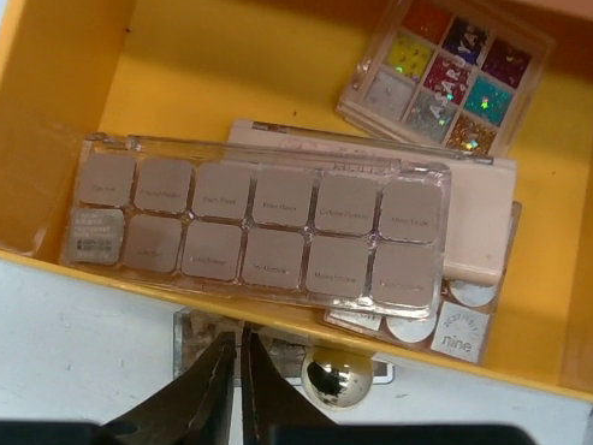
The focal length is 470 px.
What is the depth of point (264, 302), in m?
0.159
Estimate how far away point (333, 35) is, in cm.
20.7
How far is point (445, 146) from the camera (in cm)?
19.0
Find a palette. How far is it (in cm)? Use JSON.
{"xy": [448, 73], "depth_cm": 19.3}
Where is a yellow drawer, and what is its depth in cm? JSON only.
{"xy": [143, 65], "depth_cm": 20.9}
